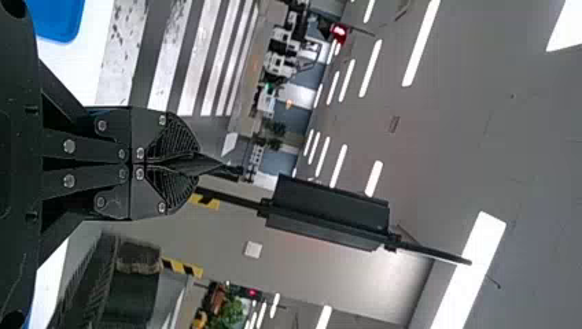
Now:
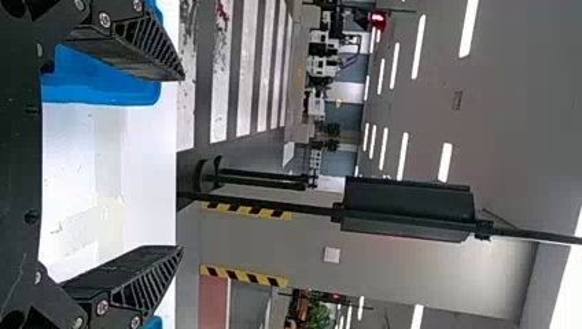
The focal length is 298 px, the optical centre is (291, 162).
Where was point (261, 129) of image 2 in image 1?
[205, 113]
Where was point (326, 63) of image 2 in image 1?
[283, 63]
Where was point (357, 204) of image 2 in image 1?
[285, 203]
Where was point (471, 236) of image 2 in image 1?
[381, 247]
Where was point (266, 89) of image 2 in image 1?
[218, 74]
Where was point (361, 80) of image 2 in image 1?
[314, 87]
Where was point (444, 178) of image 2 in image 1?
[370, 193]
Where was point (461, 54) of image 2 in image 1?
[404, 83]
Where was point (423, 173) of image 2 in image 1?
[353, 185]
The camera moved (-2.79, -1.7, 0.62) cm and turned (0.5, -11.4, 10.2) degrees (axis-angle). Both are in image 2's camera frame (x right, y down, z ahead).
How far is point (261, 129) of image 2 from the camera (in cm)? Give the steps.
Match in image 1: (205, 113)
Lens distortion: small
With the camera's turn undone = (205, 113) rotated by (-0.5, 11.4, -10.2) degrees = (260, 128)
Shift in x = 260 - 261 = -1 px, too small to triangulate
Estimated depth: about 413.9 cm
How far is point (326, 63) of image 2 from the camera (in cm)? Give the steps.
Match in image 1: (283, 63)
Lens distortion: small
With the camera's turn undone = (283, 63) rotated by (-0.5, 11.4, -10.2) degrees = (325, 63)
Shift in x = 325 - 326 = -1 px, too small to triangulate
Estimated depth: about 771.4 cm
